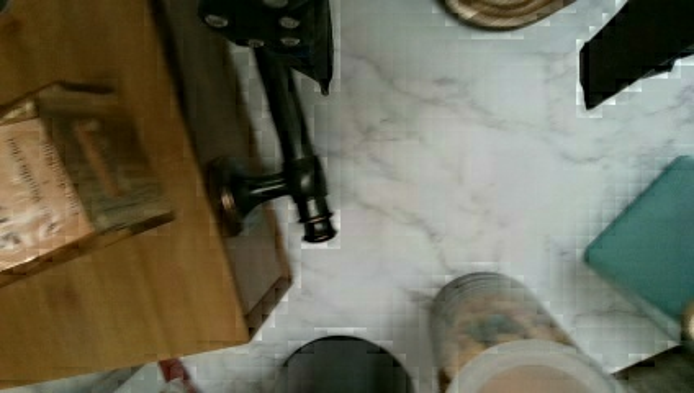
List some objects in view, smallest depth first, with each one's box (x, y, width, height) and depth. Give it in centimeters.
1. cardboard box: [0, 84, 174, 201], 22.3 cm
2. wooden drawer: [0, 0, 290, 388], 29.8 cm
3. clear plastic jar: [432, 273, 141, 118], 33.7 cm
4. teal box: [584, 157, 110, 164], 34.6 cm

